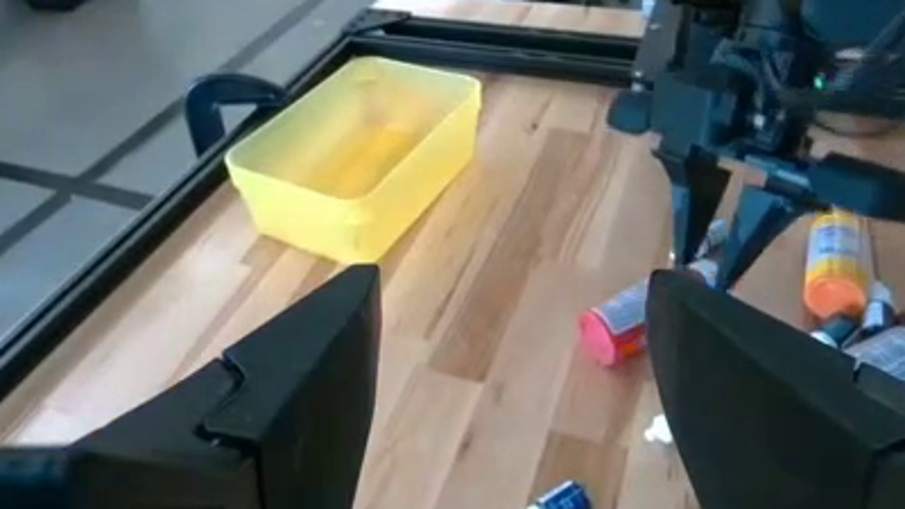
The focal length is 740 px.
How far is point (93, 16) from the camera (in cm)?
320.1
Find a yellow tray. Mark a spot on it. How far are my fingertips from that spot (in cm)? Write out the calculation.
Where the fingertips would meet: pixel (527, 306), depth: about 11.0 cm
Yellow tray: pixel (342, 170), depth: about 63.0 cm
Forward = object depth - fingertip depth = 63.0 - 11.0 = 52.0 cm
Right of the fingertips: about -11.0 cm
Down from the fingertips: about -2.6 cm
Total distance = sqrt(forward^2 + right^2 + down^2) = sqrt(52.0^2 + (-11.0)^2 + (-2.6)^2) = 53.2 cm
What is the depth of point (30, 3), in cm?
333.5
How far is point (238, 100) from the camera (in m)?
0.682
